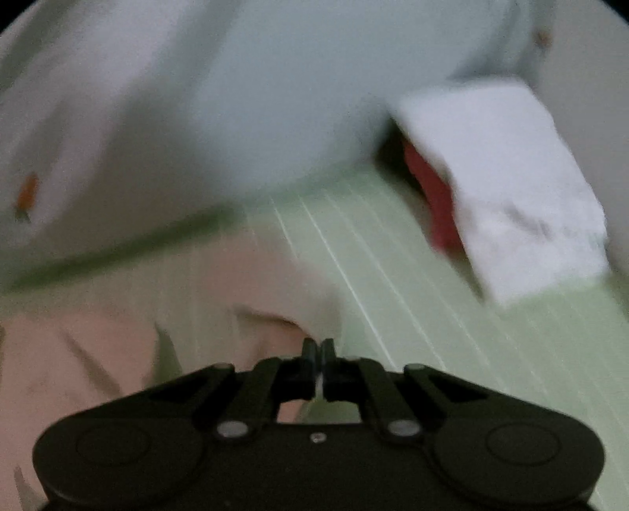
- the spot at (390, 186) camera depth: 408 mm
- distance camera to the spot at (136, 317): 253 mm
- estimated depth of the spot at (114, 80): 171 mm
